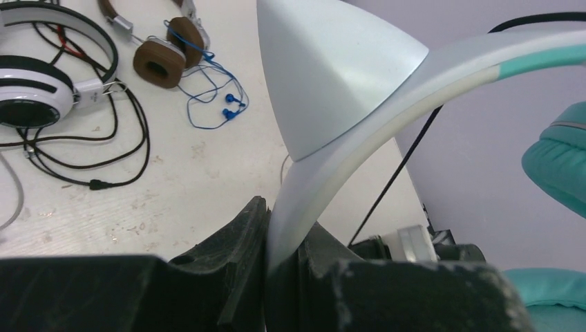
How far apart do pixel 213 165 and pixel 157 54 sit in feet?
0.643

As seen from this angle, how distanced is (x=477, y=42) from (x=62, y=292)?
3.78 inches

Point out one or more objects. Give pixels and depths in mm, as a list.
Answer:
- brown headphones [160, 62]: 461 mm
- black-and-white headphones [37, 97]: 344 mm

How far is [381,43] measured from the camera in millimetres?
77

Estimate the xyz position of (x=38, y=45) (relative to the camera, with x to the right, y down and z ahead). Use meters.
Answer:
(-0.369, -0.180, 0.431)

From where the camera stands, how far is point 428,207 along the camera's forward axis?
0.842 m

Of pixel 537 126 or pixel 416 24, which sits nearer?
pixel 537 126

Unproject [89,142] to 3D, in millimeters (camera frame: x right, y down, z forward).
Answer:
(-297, -41, 436)

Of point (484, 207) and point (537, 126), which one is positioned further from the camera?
point (484, 207)

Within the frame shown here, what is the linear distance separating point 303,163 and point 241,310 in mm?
43

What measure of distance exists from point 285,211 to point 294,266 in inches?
0.67

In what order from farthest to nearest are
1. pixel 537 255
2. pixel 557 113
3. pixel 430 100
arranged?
pixel 537 255 > pixel 557 113 > pixel 430 100

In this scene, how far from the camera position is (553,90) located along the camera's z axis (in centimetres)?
57.0

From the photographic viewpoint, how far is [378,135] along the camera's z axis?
0.076 metres

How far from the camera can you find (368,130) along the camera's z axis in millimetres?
76

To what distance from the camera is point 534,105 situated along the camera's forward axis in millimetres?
598

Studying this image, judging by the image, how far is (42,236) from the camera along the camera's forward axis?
382 mm

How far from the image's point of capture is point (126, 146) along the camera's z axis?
46.0 centimetres
